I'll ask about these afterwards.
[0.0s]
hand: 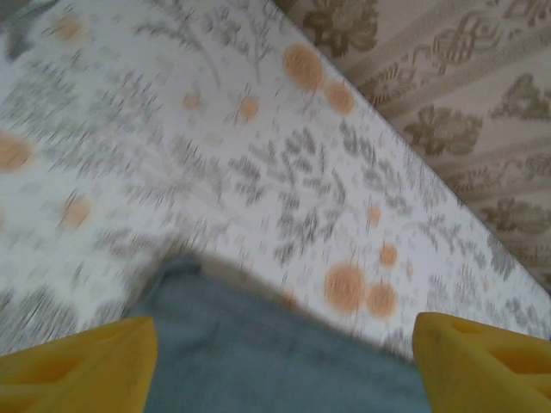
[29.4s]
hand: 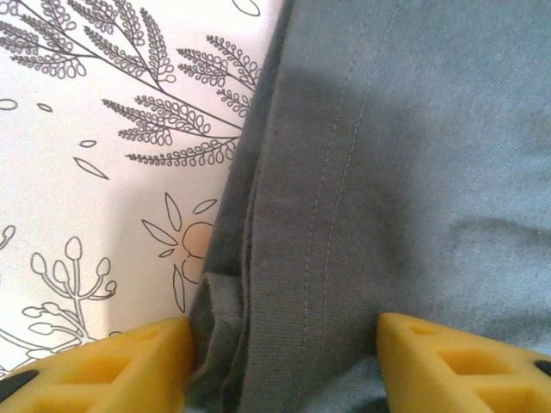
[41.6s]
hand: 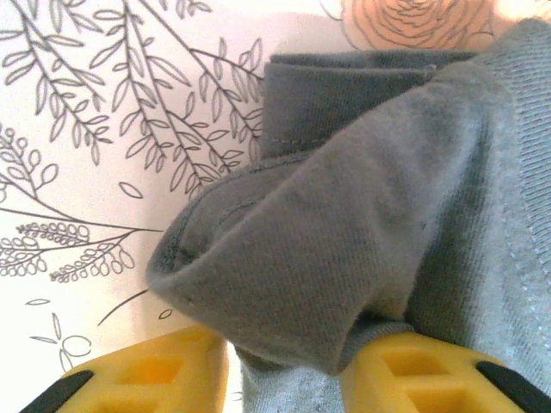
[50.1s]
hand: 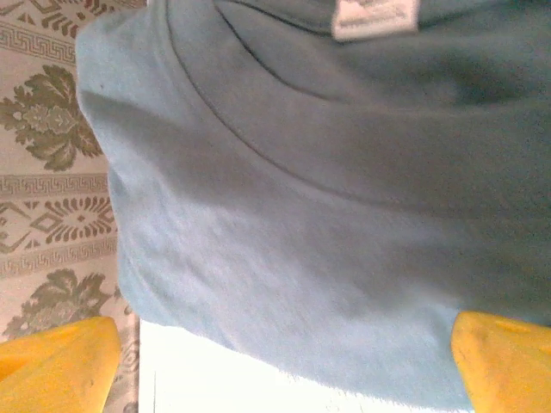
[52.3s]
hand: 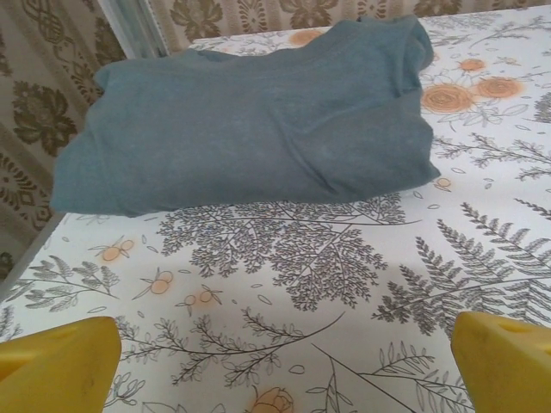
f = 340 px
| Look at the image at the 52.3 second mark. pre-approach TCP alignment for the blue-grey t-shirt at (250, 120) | 2 cm to the left and 3 cm up |
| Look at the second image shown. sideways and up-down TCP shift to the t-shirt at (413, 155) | 4 cm to the right and 4 cm up |
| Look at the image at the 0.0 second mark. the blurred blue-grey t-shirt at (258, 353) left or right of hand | Left |
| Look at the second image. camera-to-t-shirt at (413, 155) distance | 10 cm |
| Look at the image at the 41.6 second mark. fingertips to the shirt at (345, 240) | 3 cm |
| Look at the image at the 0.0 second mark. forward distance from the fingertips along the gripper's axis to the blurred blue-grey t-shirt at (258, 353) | 9 cm |
